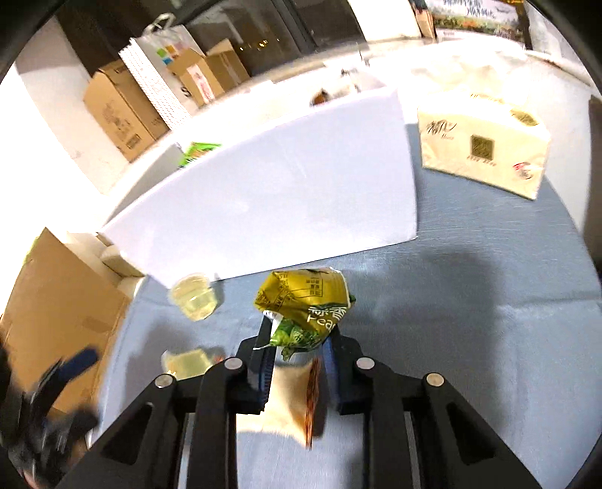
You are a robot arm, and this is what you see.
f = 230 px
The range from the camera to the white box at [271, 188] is 14.1 cm.
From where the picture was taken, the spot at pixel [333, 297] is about 9.7 cm away.
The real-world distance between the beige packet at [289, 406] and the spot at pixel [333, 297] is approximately 7.8 cm.
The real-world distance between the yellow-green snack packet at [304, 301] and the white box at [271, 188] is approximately 8.0 cm.
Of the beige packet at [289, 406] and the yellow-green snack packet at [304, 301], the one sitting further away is the beige packet.
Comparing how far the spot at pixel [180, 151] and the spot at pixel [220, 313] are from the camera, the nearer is the spot at pixel [220, 313].
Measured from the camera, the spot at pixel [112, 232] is 17.8 cm away.
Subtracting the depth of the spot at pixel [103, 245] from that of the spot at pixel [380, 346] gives -84.6 cm.
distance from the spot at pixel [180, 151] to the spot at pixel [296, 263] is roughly 28.1 cm
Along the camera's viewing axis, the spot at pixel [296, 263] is 20.5 cm out.
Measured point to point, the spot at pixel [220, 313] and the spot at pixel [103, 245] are 129.8 cm apart.
